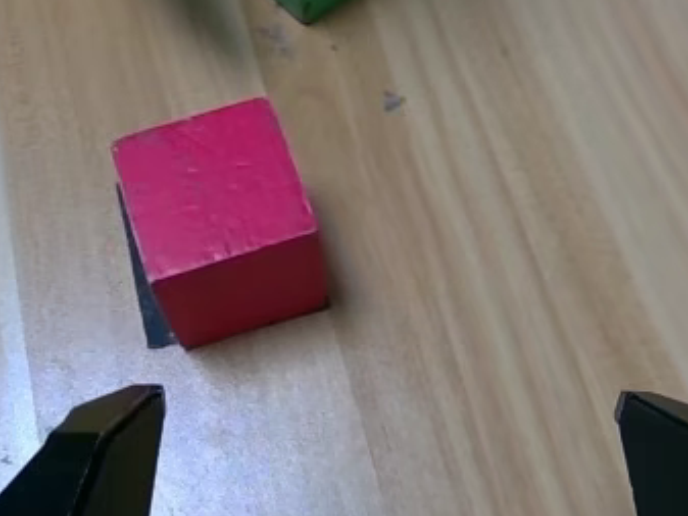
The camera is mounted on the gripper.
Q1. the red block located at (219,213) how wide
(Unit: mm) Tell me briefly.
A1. The breadth of the red block located at (219,213) is about 40 millimetres.

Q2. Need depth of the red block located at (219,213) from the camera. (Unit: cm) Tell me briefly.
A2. The red block located at (219,213) sits 17.8 centimetres from the camera.

